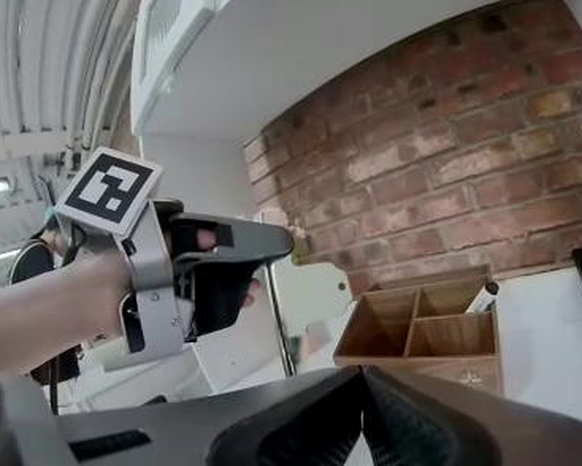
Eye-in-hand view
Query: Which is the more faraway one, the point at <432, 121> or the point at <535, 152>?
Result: That's the point at <432, 121>.
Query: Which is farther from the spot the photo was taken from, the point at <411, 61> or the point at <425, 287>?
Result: the point at <411, 61>
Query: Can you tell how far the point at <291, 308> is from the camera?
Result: 21.9 centimetres or so.
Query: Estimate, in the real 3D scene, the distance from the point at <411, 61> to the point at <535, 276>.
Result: About 43.8 centimetres.
